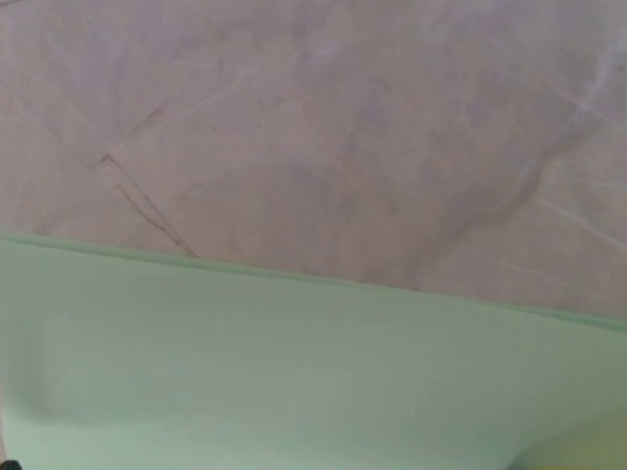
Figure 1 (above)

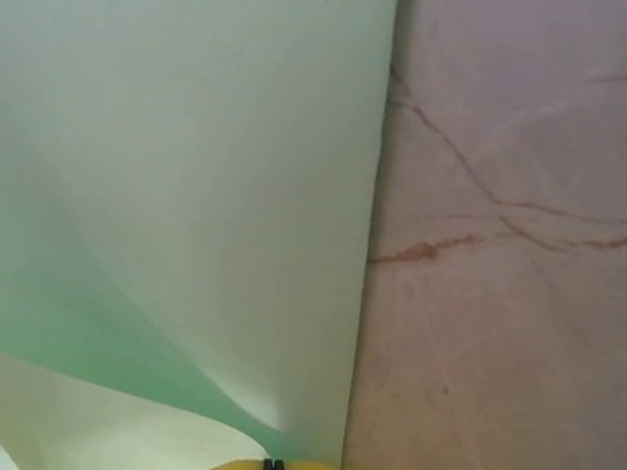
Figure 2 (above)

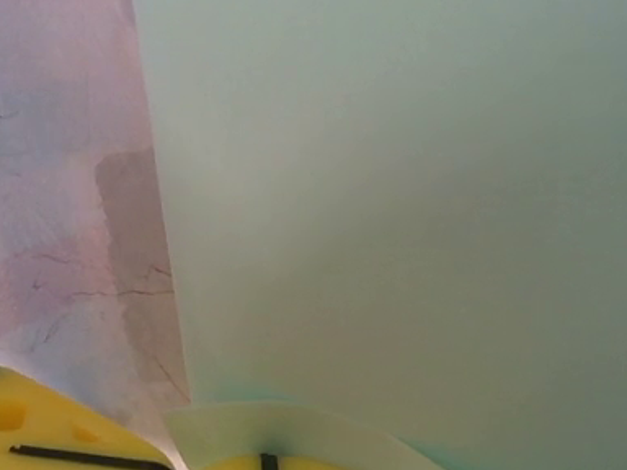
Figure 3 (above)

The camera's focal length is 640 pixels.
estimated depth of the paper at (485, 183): 6.0 cm
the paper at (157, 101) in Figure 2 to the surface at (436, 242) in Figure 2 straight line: 3.8 cm
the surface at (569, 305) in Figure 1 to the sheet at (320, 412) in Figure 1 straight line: 3.7 cm
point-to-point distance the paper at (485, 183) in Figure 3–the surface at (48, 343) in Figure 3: 9.9 cm
